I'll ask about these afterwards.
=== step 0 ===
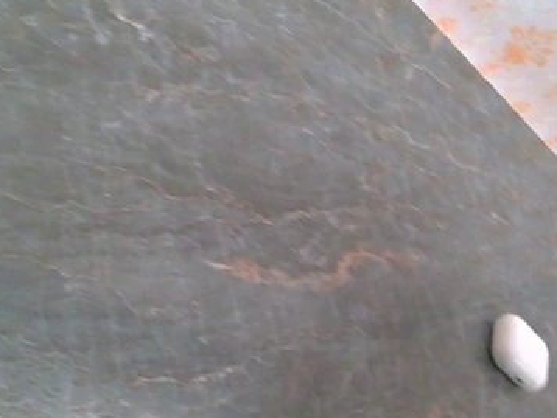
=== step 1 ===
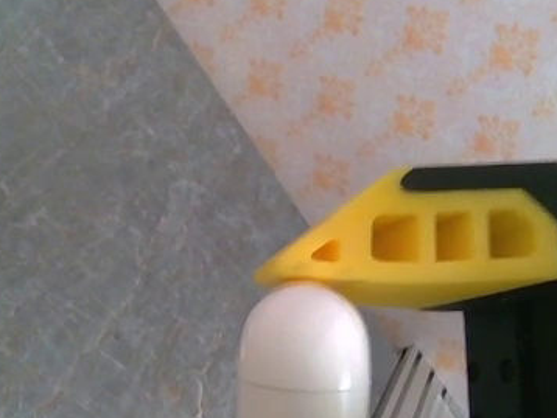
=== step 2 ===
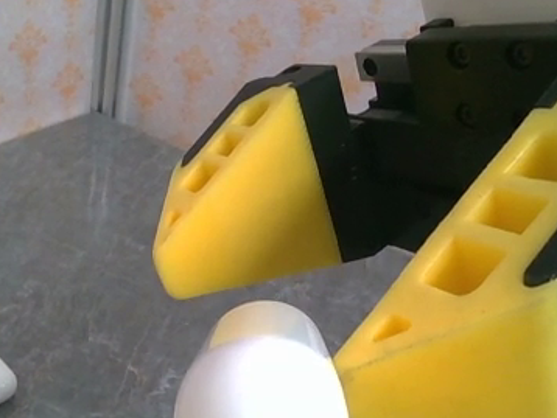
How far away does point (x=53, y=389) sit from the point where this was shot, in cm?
43.7 cm
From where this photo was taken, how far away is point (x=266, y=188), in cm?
16.9 cm
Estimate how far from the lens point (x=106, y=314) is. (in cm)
52.2 cm
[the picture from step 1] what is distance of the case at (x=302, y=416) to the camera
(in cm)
8.8 cm
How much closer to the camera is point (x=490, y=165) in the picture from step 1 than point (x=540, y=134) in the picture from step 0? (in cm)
56.0 cm
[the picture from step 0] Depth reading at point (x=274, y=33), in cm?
37.8 cm
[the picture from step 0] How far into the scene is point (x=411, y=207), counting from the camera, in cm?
42.8 cm
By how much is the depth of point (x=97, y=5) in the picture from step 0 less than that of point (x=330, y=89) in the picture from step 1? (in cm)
46.4 cm
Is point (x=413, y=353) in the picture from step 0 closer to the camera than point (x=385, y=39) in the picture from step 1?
yes
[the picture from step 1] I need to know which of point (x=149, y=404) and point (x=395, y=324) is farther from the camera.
point (x=395, y=324)
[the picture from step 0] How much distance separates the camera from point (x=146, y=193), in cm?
27.1 cm
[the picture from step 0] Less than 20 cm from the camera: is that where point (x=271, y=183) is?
no
